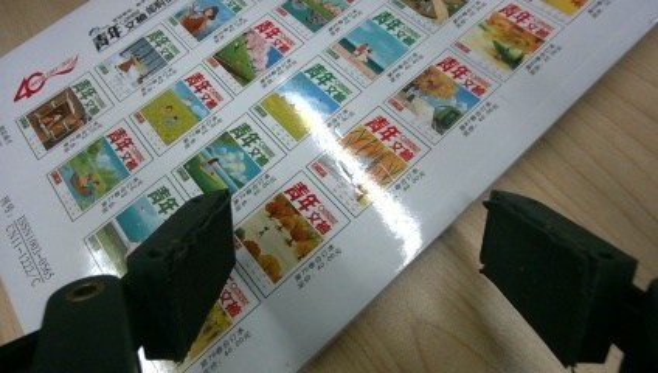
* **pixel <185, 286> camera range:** 64 mm
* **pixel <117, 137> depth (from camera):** 129 mm
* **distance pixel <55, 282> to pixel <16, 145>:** 66 mm
